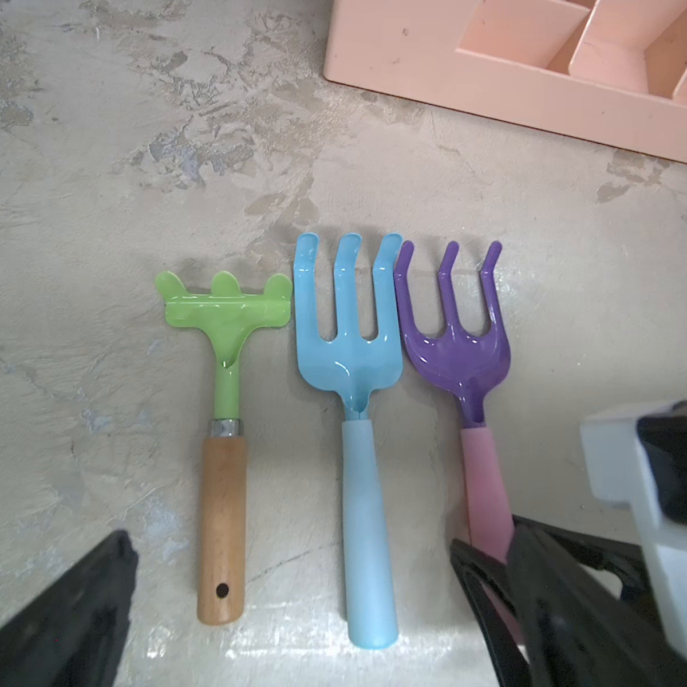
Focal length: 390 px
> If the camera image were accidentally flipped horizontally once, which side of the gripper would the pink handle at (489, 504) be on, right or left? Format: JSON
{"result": "left"}
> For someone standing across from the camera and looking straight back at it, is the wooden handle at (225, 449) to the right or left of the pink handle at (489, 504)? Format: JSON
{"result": "right"}
